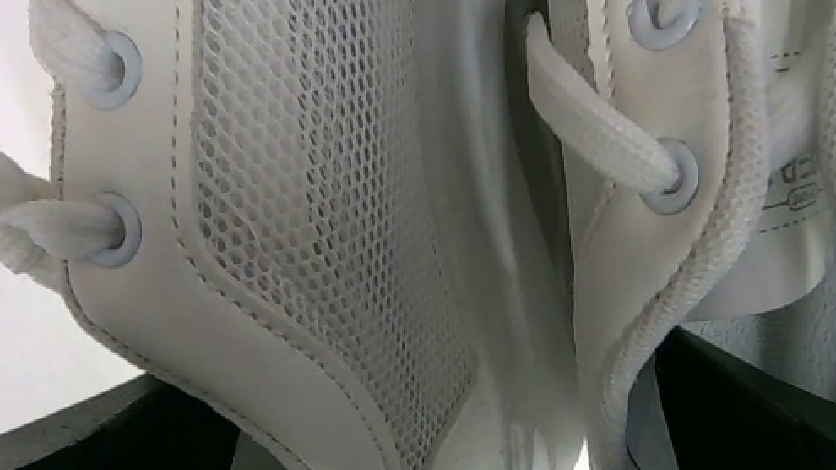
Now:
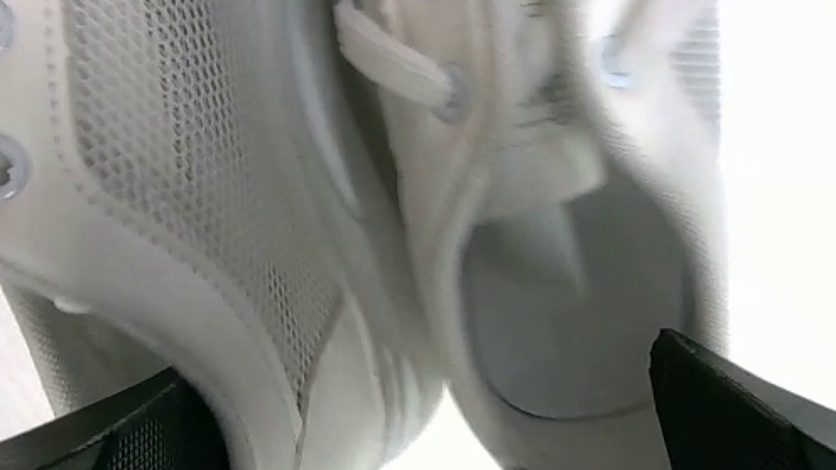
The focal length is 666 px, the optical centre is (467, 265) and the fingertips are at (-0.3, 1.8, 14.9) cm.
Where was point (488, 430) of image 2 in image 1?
out of view
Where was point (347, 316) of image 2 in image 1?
[478, 390]
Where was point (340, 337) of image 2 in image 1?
[468, 414]
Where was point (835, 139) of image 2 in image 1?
out of view
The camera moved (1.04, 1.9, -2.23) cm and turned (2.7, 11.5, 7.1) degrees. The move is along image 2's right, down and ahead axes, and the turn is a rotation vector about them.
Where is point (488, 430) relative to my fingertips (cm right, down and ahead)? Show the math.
Match in image 1: out of view, so can't triangulate
Estimated depth ~ 14.6 cm
Right of the camera = (x - centre x) * depth / focal length = (488 - 467) * 14.6 / 666 = 0.5 cm
Down from the camera = (y - centre y) * depth / focal length = (430 - 265) * 14.6 / 666 = 3.6 cm
From the fingertips = (right, down, depth) - fingertips = (0.5, 3.6, 14.6) - (-0.3, 1.8, 14.9) = (0.8, 1.8, -0.3) cm
Between the fingers? yes
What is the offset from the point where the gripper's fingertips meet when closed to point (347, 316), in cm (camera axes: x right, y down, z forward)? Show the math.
Match in image 1: (478, 390)
Lens distortion: small
Corrected for the turn = (478, 390) rotated by (-2.7, -11.5, -7.1) degrees = (361, 431)
Shift in y = 431 - 316 = 115 px
Pixels from centre = 431 - 265 = 166 px
Depth = (focal length * move down - pixels from centre * move ahead) / shift = (666 * 1.9 - 166 * (-2.23)) / 115 = (1265.4 - (-370.18)) / 115 = 1635.58 / 115 = 14.2 cm
Right of the camera = (x - centre x) * depth / focal length = (347 - 467) * 14.2 / 666 = -2.6 cm
Down from the camera = (y - centre y) * depth / focal length = (316 - 265) * 14.2 / 666 = 1.1 cm
From the fingertips = (right, down, depth) - fingertips = (-2.6, 1.1, 14.2) - (-0.3, 1.8, 14.9) = (-2.3, -0.7, -0.7) cm
Between the fingers? maybe
